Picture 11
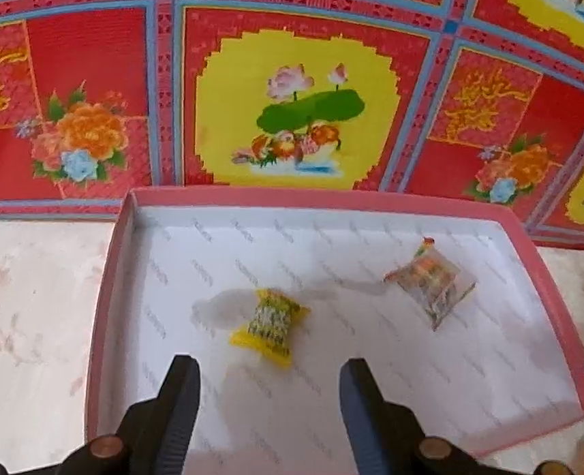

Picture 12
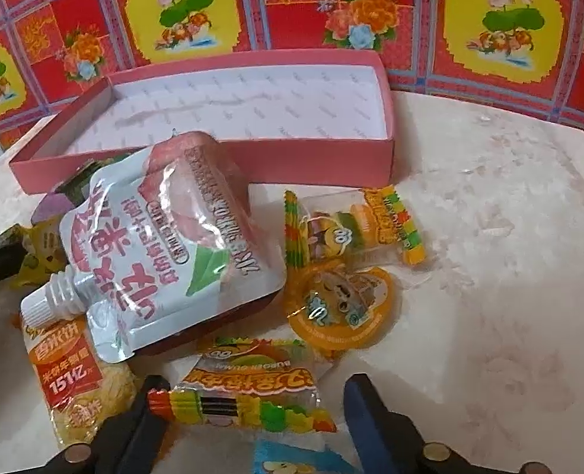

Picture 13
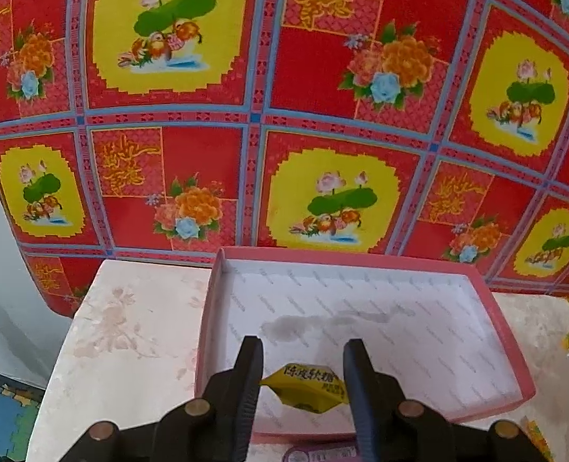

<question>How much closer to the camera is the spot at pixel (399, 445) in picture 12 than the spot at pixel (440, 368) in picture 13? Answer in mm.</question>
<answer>172 mm.</answer>
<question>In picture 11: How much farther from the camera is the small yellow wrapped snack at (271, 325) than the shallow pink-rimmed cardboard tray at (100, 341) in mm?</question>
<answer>Around 30 mm.</answer>
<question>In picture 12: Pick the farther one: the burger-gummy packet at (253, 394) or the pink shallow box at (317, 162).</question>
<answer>The pink shallow box.</answer>
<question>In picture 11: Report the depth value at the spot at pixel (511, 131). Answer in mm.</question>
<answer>Around 247 mm.</answer>
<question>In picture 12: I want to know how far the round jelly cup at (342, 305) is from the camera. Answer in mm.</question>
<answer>Around 128 mm.</answer>
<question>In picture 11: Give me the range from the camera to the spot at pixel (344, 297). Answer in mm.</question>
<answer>Around 251 mm.</answer>
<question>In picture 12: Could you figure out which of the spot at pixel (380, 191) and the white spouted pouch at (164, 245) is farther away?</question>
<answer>The spot at pixel (380, 191).</answer>
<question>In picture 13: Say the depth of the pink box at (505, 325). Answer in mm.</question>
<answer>Around 254 mm.</answer>
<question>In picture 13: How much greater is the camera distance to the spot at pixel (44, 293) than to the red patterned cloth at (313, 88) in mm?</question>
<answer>Around 122 mm.</answer>
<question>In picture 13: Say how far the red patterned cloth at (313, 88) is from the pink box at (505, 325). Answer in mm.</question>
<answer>Around 280 mm.</answer>
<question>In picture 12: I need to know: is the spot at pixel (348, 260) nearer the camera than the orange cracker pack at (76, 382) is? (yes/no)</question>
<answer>No.</answer>
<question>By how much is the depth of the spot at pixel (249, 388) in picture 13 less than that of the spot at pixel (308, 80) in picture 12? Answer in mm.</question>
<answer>233 mm.</answer>
